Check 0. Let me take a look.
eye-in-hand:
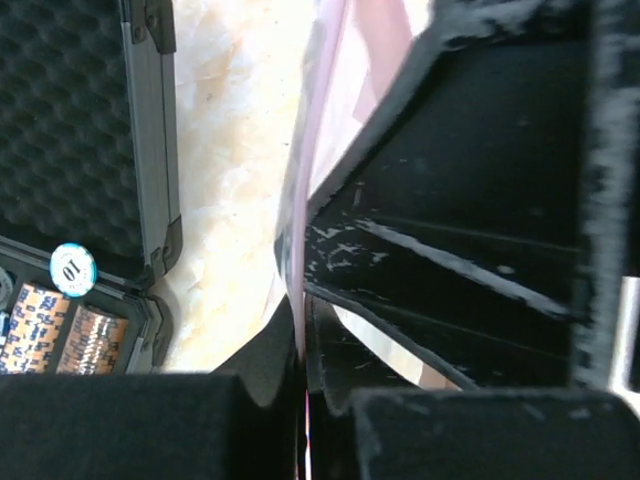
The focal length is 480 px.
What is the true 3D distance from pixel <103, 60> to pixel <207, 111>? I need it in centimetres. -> ~13.7 centimetres
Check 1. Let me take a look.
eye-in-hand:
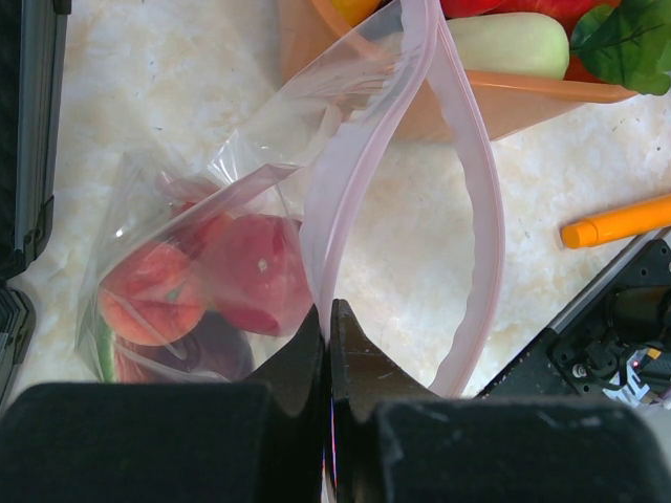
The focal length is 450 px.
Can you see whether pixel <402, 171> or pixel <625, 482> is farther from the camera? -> pixel <402, 171>
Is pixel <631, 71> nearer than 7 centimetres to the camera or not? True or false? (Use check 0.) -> true
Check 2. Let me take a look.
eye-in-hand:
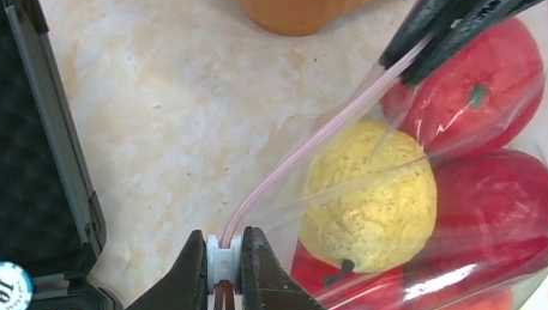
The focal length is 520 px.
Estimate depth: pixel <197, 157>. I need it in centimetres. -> ~42.9 centimetres
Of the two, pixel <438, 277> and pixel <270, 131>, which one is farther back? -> pixel <270, 131>
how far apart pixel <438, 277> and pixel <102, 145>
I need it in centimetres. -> ~30.2 centimetres
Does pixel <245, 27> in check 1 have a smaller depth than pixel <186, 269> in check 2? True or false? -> false
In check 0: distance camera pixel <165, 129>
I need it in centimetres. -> ~29.2 centimetres
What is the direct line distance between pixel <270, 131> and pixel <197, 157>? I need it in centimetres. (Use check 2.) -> ~6.5 centimetres
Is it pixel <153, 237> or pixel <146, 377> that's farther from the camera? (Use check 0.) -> pixel <153, 237>
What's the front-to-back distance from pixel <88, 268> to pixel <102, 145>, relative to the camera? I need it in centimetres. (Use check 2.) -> ~8.9 centimetres
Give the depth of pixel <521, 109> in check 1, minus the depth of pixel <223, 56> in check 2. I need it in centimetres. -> -14.2 centimetres
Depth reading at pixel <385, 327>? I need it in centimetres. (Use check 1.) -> ~41.2 centimetres
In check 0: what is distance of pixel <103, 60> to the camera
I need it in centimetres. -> ~27.8 centimetres
